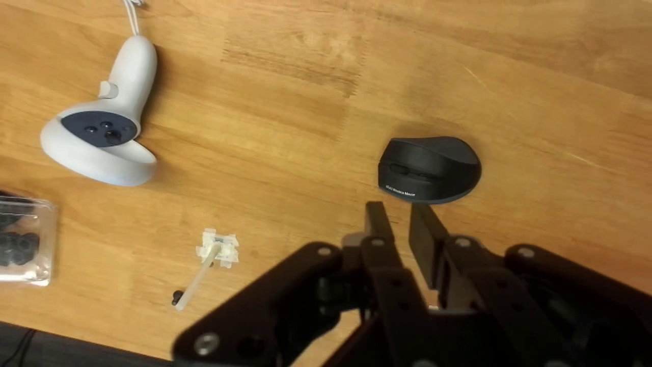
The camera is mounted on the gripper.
- What depth does the camera see the black computer mouse at pixel column 433, row 165 at (millimetres)? A rough figure will do. Return JSON.
- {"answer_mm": 354}
- What depth does the camera see the white controller at pixel column 114, row 107 at (millimetres)? A rough figure will do. Return JSON.
- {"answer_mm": 350}
- What depth does the camera see pixel column 145, row 52 at (millimetres)? A rough figure will do. Return JSON.
- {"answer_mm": 348}
- What depth does the camera see the thin rod at pixel column 198, row 278 at (millimetres)? A rough figure will do. Return JSON.
- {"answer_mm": 383}
- What depth does the camera see pixel column 445, row 268 at (millimetres)? A rough figure will do. Return JSON.
- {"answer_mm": 130}
- What depth does the camera see pixel column 515, row 255 at (millimetres)? A rough figure will do. Return JSON.
- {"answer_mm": 120}
- Depth of pixel column 470, row 143 from the viewer (millimetres)? A rough figure will do. Return JSON.
- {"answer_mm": 388}
